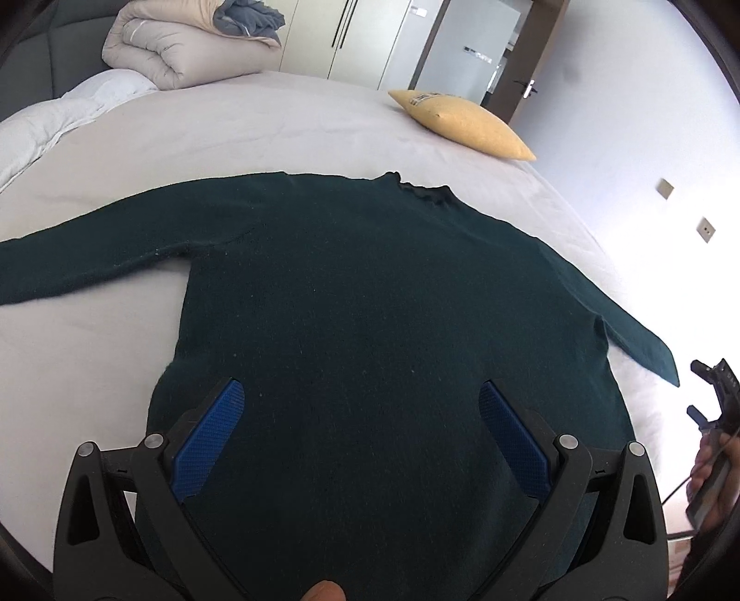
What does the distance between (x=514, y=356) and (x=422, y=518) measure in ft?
0.623

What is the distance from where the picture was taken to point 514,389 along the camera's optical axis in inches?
9.61

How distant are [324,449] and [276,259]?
17.7cm

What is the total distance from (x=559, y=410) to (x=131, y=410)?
0.398 m

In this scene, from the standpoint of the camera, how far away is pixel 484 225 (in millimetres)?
427

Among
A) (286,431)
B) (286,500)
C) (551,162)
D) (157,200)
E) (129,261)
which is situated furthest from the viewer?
(551,162)

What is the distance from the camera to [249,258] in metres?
0.257

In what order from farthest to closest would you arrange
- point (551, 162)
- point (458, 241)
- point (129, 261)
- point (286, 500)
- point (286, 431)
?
point (551, 162) → point (458, 241) → point (129, 261) → point (286, 431) → point (286, 500)

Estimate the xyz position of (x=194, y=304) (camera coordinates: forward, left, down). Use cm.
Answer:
(21.2, 14.2, 0.4)

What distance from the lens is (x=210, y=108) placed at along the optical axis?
54.0 centimetres

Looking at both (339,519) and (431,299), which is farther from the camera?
(431,299)

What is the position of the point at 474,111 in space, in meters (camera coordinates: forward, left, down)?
(0.724, -0.361, -0.605)

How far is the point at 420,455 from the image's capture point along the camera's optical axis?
0.185 meters

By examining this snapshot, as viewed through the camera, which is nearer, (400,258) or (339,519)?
(339,519)

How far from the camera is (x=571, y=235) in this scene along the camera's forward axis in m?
0.662

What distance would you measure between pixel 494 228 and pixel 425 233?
0.147 m

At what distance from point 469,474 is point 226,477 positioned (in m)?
0.175

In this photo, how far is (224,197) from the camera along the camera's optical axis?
305mm

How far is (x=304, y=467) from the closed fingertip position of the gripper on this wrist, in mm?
88

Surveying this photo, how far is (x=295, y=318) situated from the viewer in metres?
0.231

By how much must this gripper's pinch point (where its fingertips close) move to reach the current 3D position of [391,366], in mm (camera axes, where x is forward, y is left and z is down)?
(98, -24, 20)

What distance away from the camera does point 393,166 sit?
1.762 feet

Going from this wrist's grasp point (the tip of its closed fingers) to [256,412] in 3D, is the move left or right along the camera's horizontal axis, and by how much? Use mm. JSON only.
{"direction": "left", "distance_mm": 71}

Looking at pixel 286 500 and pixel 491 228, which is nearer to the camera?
pixel 286 500

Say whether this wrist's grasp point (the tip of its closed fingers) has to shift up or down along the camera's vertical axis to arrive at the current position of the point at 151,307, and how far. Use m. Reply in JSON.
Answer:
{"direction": "up", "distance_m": 0.027}

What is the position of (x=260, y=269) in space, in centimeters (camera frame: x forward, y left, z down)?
(25.2, 9.4, -2.8)

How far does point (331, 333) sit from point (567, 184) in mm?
2022
